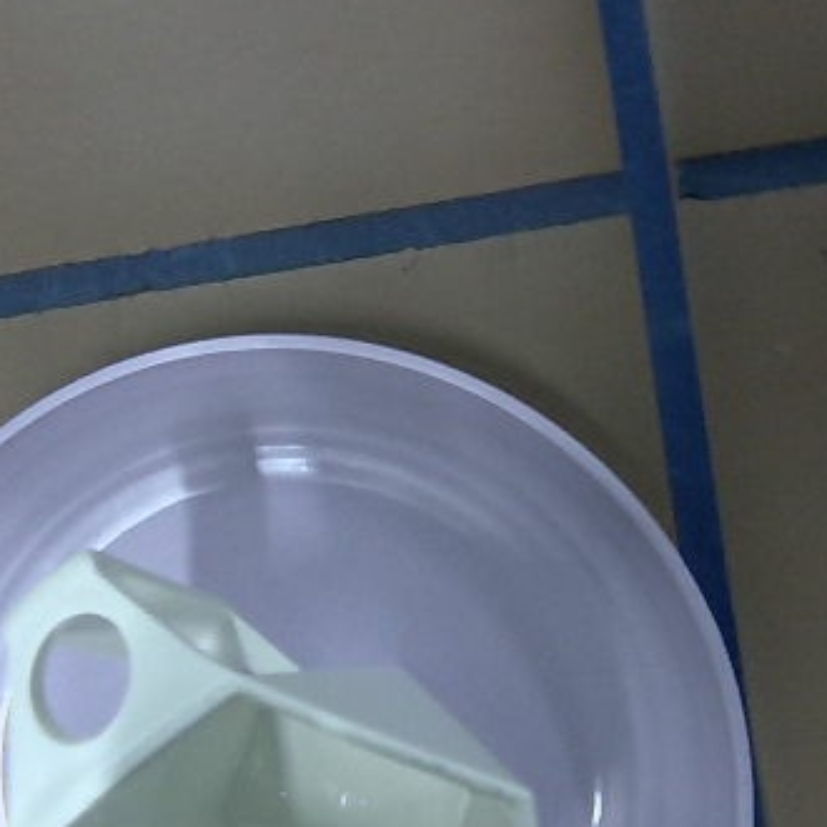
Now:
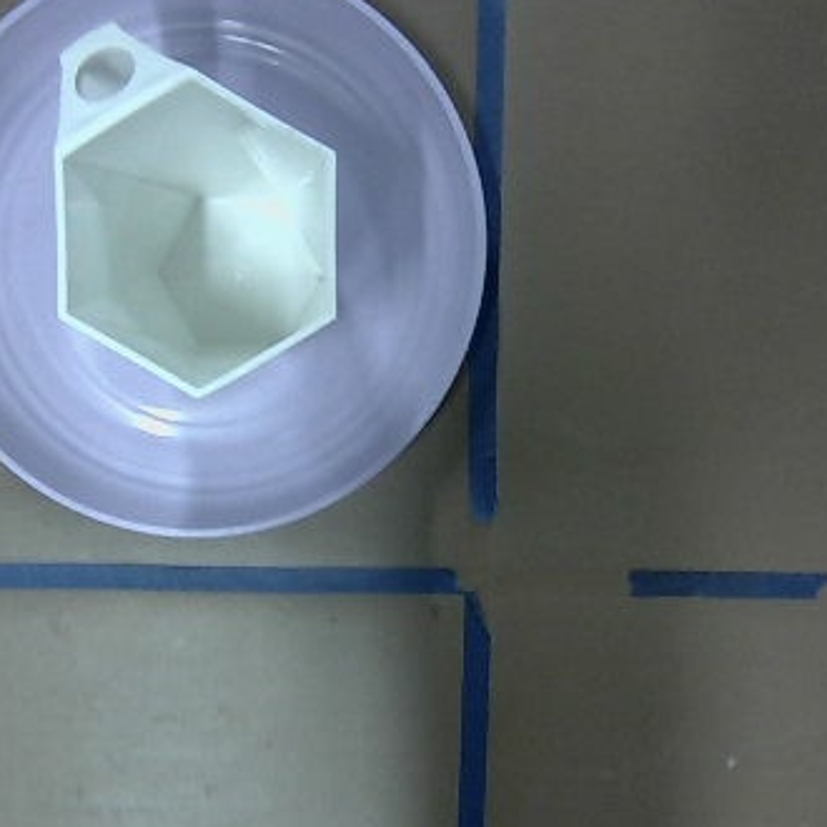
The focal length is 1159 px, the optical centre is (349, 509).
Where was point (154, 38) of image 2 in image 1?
[165, 469]
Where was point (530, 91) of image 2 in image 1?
[753, 453]
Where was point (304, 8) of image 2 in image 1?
[389, 399]
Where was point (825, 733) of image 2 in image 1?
out of view
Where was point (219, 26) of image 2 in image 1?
[261, 438]
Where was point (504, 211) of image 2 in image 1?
[744, 640]
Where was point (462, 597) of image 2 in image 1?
out of view
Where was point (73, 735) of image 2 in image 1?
out of view
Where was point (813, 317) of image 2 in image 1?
out of view
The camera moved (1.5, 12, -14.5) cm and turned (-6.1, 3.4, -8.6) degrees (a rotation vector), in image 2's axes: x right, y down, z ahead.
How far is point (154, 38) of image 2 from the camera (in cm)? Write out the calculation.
In image 1: (165, 469)
Lens distortion: small
Corrected for the turn = (165, 469) rotated by (6.1, -3.4, 8.6) degrees = (109, 311)
Shift in y = 311 - 38 = 273 px
Pixels from centre = 311 - 509 = -198 px
Depth = (focal length * move down - pixels from centre * move ahead) / shift = (1159 * 12 - (-198) * (-14.5)) / 273 = (13908 - 2871) / 273 = 11037 / 273 = 40.4 cm
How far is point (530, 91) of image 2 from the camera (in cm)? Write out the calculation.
In image 1: (753, 453)
Lens distortion: small
Corrected for the turn = (753, 453) rotated by (6.1, -3.4, 8.6) degrees = (693, 387)
Shift in y = 387 - 91 = 296 px
Pixels from centre = 387 - 509 = -122 px
Depth = (focal length * move down - pixels from centre * move ahead) / shift = (1159 * 12 - (-122) * (-14.5)) / 296 = (13908 - 1769) / 296 = 12139 / 296 = 41.0 cm
